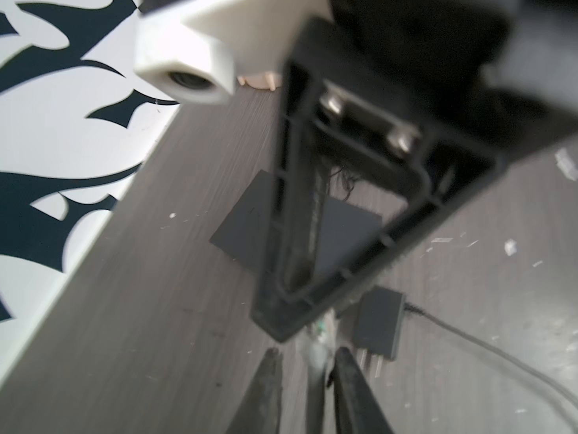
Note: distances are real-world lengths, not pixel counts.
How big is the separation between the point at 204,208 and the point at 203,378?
19.0cm

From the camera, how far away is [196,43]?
0.099 m

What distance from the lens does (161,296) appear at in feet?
1.035

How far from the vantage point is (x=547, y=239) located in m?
0.228

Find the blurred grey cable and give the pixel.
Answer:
(316, 396)

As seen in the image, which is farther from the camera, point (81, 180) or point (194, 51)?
point (81, 180)

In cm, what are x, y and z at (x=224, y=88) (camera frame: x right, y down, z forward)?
(-2.6, -5.0, 11.1)

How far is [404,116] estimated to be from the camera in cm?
6.5

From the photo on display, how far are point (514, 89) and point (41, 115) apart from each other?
1.606ft

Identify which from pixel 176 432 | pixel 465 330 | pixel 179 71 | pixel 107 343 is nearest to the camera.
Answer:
pixel 179 71

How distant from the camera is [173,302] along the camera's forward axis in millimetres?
307

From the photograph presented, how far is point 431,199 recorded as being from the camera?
2.66 inches

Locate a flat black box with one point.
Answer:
(245, 229)

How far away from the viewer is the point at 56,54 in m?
0.369

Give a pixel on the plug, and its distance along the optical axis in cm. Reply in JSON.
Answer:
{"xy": [321, 331], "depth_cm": 9.3}

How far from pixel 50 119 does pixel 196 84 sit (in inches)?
15.05

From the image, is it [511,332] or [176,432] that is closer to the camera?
[511,332]

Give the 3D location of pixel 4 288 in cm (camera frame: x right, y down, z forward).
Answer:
(-34.3, 8.0, 34.5)

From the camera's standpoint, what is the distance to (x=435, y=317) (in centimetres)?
22.5

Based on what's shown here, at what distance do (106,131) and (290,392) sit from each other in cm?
44.2
